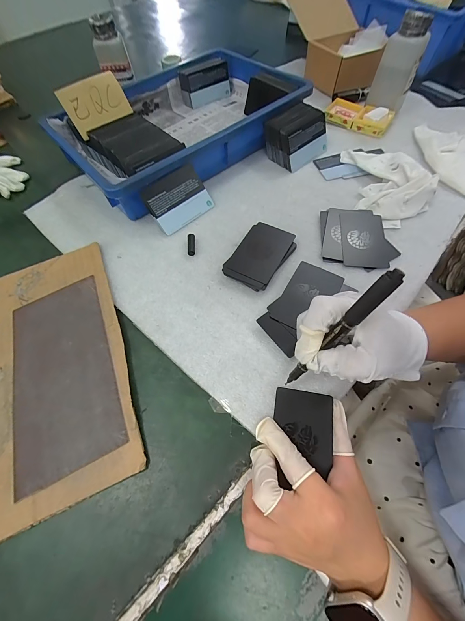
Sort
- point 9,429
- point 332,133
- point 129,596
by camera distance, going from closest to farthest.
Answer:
1. point 129,596
2. point 9,429
3. point 332,133

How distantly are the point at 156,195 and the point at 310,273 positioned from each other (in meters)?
0.222

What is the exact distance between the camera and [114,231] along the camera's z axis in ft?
1.197

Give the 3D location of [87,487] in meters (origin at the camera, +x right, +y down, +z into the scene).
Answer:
(-0.122, 0.149, 0.223)

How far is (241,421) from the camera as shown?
245 mm

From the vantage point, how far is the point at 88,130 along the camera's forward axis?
39.4 centimetres

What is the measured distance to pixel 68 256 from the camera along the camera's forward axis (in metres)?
0.345

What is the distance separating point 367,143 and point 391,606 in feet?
1.846

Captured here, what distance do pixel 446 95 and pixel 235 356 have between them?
66.3cm

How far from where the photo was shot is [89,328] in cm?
29.0

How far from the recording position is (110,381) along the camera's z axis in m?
0.263

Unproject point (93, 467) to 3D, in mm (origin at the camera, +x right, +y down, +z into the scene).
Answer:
(-119, 135, 227)

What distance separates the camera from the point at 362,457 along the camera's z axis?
300 millimetres

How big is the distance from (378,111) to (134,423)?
0.596m

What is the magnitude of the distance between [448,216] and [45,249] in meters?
0.556

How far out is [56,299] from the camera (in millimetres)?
313

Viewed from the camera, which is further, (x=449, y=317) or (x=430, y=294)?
(x=430, y=294)

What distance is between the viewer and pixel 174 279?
1.064 ft

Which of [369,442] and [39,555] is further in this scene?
[369,442]

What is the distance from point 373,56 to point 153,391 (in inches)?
27.56

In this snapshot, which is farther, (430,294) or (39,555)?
(430,294)

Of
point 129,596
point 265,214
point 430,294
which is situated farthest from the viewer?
point 430,294

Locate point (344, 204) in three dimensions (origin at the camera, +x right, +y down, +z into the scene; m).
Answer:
(0.158, -0.150, 0.374)
